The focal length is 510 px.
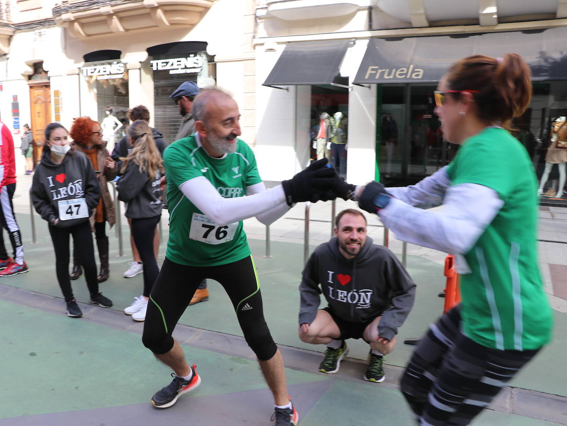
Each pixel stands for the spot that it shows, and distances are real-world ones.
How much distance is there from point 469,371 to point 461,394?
93 millimetres

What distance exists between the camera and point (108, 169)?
5360 millimetres

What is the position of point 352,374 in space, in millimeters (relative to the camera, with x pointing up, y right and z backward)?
(-1078, 460, -3419)

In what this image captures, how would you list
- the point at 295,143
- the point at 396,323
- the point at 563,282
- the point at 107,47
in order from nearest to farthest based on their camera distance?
the point at 396,323 → the point at 563,282 → the point at 295,143 → the point at 107,47

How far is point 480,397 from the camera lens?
5.90 feet

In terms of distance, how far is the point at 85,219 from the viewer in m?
4.51

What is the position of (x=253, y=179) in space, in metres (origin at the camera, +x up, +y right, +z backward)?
(0.18, -0.16, -2.76)

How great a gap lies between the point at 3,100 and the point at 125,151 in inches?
621

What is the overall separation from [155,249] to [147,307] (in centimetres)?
266

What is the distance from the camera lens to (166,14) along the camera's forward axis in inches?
529

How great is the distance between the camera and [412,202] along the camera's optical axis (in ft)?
7.49

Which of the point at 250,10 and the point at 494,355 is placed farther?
the point at 250,10

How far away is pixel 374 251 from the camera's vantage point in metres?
3.34

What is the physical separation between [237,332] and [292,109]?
9.02 m

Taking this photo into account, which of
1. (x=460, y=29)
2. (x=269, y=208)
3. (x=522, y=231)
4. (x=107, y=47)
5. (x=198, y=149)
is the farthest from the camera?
(x=107, y=47)

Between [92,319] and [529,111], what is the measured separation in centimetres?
1040

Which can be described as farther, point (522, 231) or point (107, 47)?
point (107, 47)

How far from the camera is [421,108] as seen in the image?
13267 mm

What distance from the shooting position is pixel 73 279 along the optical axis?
5580 mm

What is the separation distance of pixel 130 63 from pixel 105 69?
1088mm

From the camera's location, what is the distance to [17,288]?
5281 millimetres

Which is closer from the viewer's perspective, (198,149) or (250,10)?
(198,149)

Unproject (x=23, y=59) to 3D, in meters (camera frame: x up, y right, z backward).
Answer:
(5.29, -8.95, -17.36)
